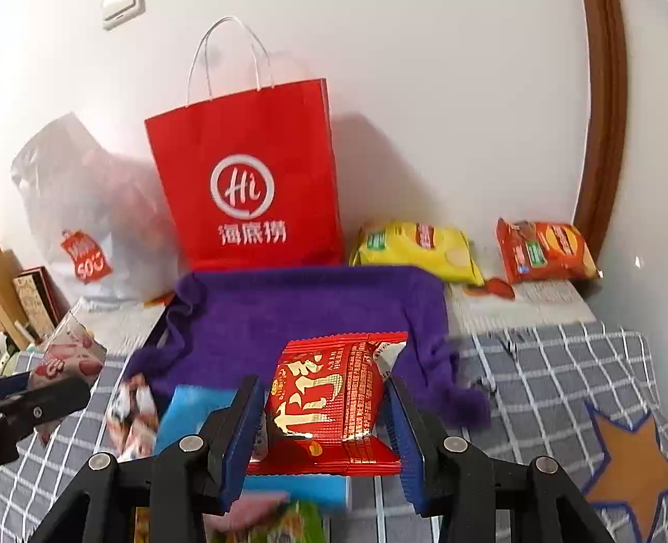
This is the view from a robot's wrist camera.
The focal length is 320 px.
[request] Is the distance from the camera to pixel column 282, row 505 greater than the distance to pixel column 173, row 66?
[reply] no
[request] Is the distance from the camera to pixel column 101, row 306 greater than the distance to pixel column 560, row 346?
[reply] yes
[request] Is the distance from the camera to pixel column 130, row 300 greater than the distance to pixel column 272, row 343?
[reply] yes
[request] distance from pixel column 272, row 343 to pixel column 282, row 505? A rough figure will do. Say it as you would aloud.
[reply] two hundred nine millimetres
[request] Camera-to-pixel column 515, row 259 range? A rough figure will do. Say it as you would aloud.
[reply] four hundred twenty-nine millimetres
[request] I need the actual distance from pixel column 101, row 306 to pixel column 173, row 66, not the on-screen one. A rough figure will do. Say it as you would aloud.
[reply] four hundred fourteen millimetres
